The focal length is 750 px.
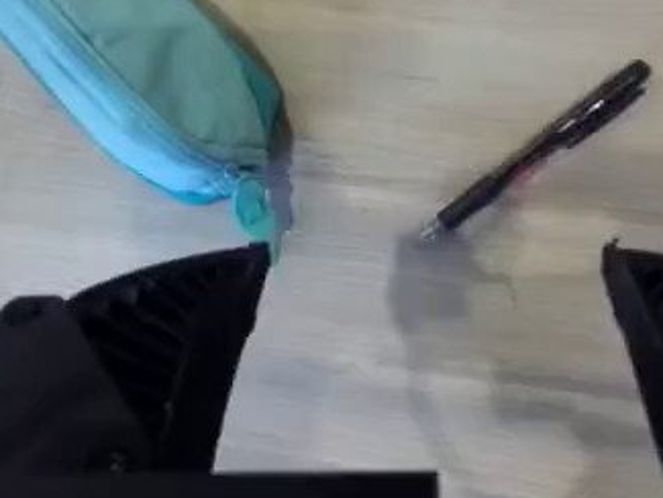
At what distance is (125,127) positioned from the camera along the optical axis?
32.2 cm

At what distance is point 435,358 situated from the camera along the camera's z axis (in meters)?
0.386

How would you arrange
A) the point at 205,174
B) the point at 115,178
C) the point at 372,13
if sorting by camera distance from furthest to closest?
the point at 115,178
the point at 372,13
the point at 205,174

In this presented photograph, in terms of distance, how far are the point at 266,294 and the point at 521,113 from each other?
16.4 centimetres

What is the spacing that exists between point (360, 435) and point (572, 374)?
0.114m

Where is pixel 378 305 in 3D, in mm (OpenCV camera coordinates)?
(25, 29, 392)

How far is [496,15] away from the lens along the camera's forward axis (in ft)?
1.209

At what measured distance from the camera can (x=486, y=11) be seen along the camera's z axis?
37.0cm

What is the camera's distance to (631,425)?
36.2 centimetres

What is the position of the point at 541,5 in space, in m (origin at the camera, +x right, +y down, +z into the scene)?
(0.106, -0.124, 0.362)

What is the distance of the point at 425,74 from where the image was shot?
0.379 metres

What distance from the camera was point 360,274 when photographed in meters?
0.394

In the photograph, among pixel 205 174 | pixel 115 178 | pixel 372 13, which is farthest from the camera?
pixel 115 178

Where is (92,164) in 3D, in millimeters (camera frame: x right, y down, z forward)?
(-129, -47, 428)

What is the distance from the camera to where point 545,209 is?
0.367m

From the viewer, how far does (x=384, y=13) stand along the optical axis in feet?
1.257

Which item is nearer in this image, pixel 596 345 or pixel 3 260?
pixel 596 345

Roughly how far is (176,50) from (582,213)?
0.210 m

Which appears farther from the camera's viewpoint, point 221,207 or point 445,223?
point 221,207

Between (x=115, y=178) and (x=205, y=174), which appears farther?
(x=115, y=178)

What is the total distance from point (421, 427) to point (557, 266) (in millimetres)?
109

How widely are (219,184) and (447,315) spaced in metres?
0.132

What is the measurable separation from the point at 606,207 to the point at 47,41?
0.266 meters
